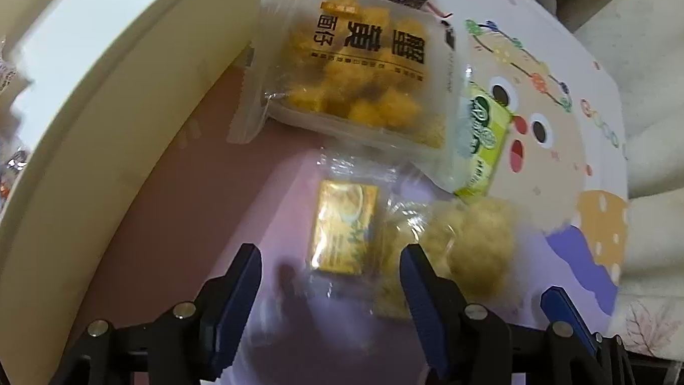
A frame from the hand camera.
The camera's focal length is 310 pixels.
Q1. Compute the depth of the green packet near 489,119 in camera coordinates. Roughly is fine.
A1. 171mm

Q2. how long is the small gold packet near 342,233
Roughly is fine.
A2. 41mm

Q3. What gripper opening do I need for the small gold packet near 342,233? Roughly is fine.
A3. 25mm

